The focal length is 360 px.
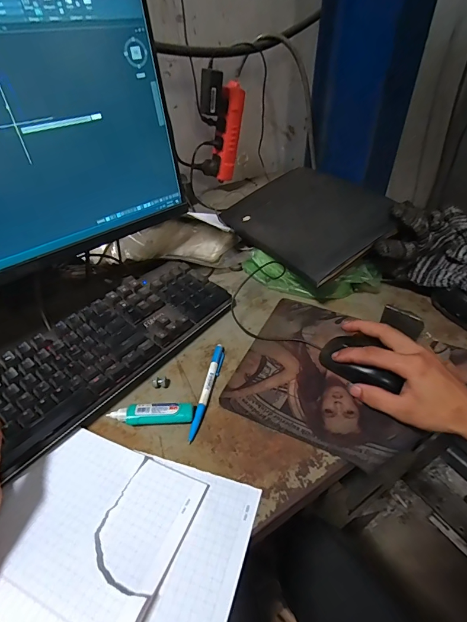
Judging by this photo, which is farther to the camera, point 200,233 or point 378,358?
point 200,233

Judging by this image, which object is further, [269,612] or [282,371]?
[269,612]

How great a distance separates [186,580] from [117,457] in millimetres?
130

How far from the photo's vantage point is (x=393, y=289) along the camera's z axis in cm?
58.3

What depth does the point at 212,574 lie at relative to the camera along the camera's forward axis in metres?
0.294

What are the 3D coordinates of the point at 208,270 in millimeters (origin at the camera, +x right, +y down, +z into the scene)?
(-43, -70, 617)

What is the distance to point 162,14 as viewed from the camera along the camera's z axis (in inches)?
28.61

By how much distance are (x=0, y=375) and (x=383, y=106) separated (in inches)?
33.12

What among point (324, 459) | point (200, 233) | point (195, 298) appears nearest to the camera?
point (324, 459)

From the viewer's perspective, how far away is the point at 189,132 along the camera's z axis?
841 mm

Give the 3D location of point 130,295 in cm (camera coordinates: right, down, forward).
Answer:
(-14.6, -2.1, 50.8)

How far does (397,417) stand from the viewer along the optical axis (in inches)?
15.28

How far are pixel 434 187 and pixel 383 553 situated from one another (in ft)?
4.547

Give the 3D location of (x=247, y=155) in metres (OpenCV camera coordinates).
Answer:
(0.039, -0.431, 0.993)

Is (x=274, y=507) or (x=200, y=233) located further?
(x=200, y=233)

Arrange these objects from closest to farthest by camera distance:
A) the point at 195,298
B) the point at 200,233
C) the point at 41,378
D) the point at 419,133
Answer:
the point at 41,378 < the point at 195,298 < the point at 200,233 < the point at 419,133

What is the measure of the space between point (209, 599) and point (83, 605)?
0.095m

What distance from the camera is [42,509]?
328 mm

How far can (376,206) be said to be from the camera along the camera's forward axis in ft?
1.816

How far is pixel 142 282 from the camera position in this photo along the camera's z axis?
544 mm

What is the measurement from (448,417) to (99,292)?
1.667ft

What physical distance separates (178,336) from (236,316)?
0.324 feet

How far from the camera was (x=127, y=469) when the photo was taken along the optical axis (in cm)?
35.6
